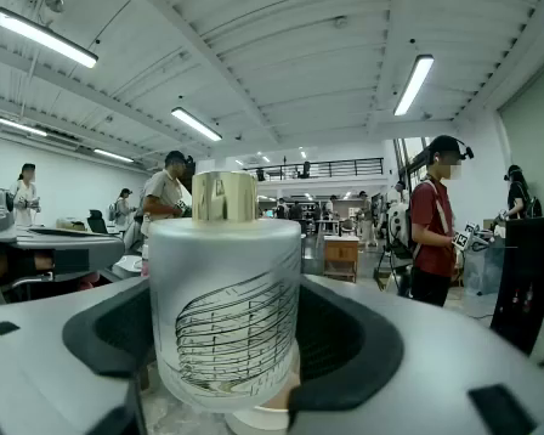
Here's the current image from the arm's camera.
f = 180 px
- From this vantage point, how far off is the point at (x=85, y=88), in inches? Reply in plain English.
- Seen from the camera, the point at (x=85, y=88) lies at a depth of 50.5 in.
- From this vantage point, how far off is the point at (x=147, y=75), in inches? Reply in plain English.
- Seen from the camera, the point at (x=147, y=75) lies at a depth of 59.2 in.
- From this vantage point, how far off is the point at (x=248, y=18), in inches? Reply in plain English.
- Seen from the camera, the point at (x=248, y=18) lies at a depth of 41.0 in.
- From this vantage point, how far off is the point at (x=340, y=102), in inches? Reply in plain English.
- Seen from the camera, the point at (x=340, y=102) lies at a depth of 99.9 in.
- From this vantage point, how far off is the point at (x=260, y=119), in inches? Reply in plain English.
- Seen from the camera, the point at (x=260, y=119) lies at a depth of 108.1 in.
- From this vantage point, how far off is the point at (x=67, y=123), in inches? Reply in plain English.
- Seen from the camera, the point at (x=67, y=123) lies at a depth of 75.6 in.
